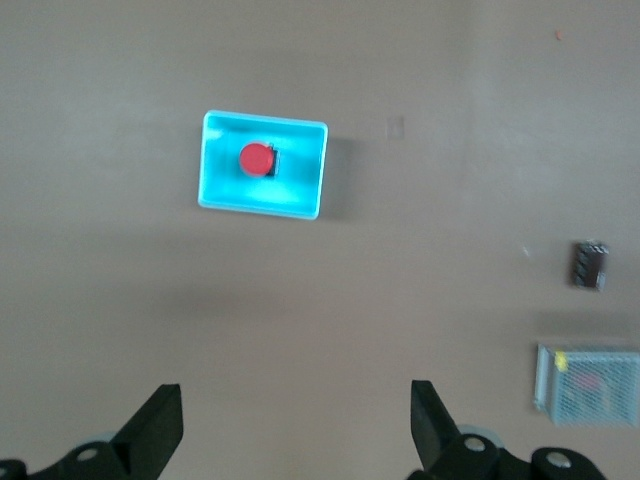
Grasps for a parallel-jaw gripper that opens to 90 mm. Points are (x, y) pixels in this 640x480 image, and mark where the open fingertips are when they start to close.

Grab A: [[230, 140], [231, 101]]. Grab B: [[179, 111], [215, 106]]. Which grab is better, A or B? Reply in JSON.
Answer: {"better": "A", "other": "slips"}

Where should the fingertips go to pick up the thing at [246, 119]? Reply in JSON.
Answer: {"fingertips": [[268, 136], [271, 113]]}

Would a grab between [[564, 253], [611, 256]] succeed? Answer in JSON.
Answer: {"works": true}

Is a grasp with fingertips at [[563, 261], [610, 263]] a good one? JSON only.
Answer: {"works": true}

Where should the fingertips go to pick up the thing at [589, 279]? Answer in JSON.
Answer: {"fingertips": [[587, 296], [589, 230]]}

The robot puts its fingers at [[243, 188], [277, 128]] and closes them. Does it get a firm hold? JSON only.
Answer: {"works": true}

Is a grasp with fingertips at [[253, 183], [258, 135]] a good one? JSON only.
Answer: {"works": true}

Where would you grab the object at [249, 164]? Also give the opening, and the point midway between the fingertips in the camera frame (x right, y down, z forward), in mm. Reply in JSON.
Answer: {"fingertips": [[253, 183], [268, 135]], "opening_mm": 60, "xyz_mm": [-74, -100, 462]}

